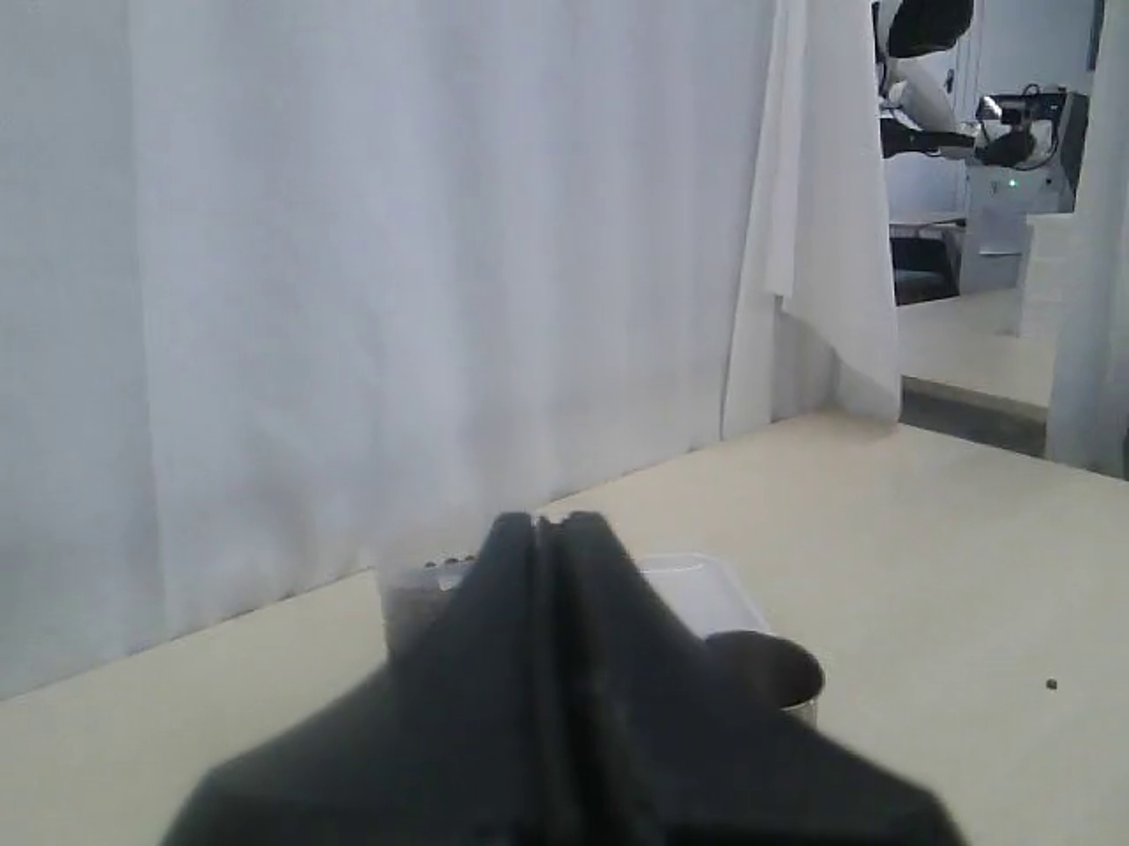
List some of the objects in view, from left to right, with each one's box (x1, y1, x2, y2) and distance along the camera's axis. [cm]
- white curtain: [0, 0, 898, 696], 71.0 cm
- white plastic tray: [637, 553, 771, 638], 74.4 cm
- metal cup: [706, 631, 826, 726], 53.9 cm
- white curtain: [1048, 0, 1129, 478], 109.1 cm

